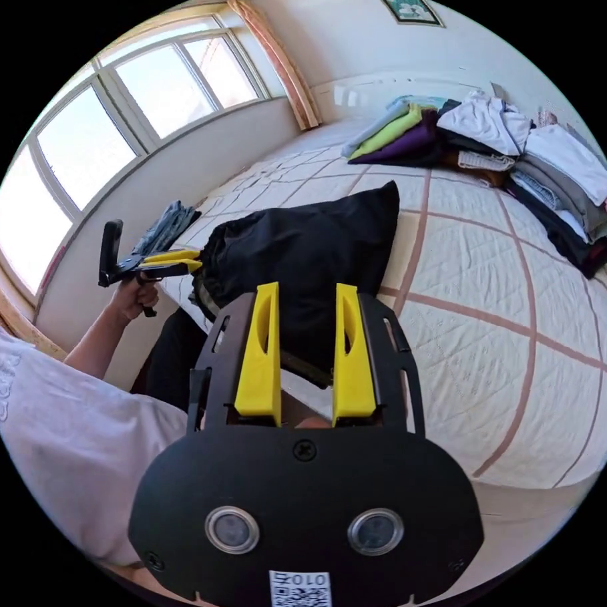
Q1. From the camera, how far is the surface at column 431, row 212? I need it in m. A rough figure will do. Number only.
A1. 0.28

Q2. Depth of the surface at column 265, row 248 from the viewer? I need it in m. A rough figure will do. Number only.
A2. 0.27

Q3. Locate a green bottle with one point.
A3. green bottle not found

